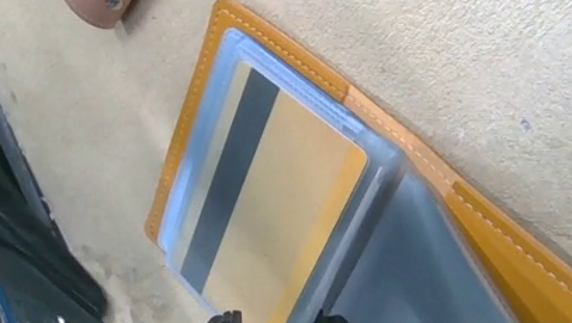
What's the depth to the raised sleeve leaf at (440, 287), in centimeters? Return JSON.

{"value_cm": 15.0}

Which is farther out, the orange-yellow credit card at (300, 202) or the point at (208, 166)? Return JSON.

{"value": "point at (208, 166)"}

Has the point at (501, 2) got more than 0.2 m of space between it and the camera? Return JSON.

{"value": false}

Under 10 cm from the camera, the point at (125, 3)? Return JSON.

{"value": false}

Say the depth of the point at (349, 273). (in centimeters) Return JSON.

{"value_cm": 17.3}

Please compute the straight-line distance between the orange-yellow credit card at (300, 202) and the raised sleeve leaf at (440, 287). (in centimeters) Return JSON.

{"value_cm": 4.9}

